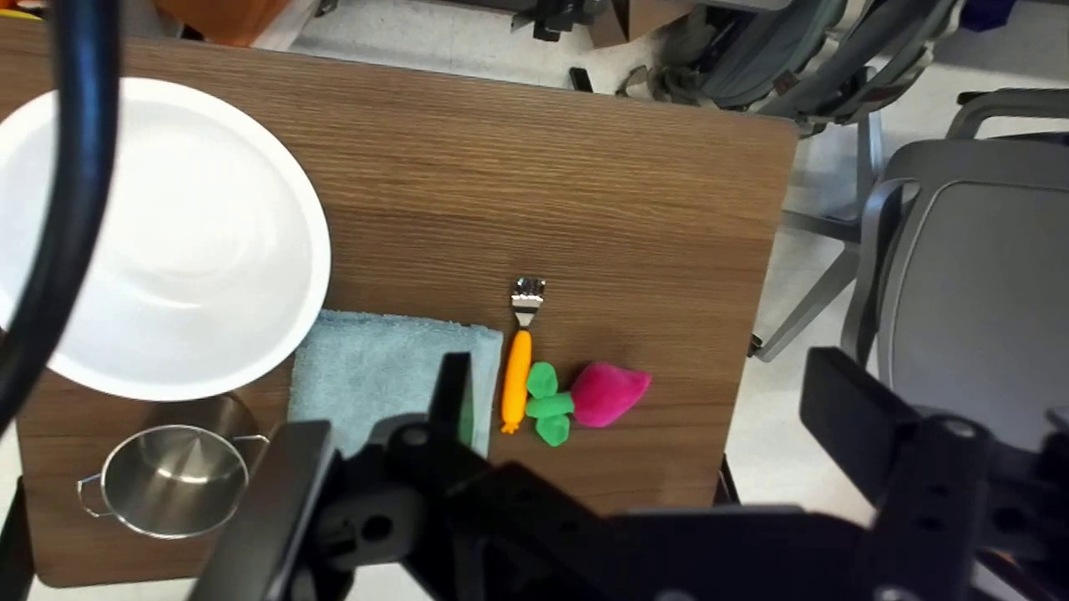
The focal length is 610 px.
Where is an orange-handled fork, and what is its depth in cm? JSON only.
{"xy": [518, 368], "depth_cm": 53.2}
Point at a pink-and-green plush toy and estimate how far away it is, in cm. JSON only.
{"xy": [605, 395], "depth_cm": 52.8}
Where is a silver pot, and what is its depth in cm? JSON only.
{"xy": [176, 479], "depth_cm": 49.5}
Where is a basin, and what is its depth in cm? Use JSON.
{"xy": [193, 225], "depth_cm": 43.9}
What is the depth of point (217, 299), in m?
0.45
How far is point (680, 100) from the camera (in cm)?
112.1
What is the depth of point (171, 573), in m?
0.54
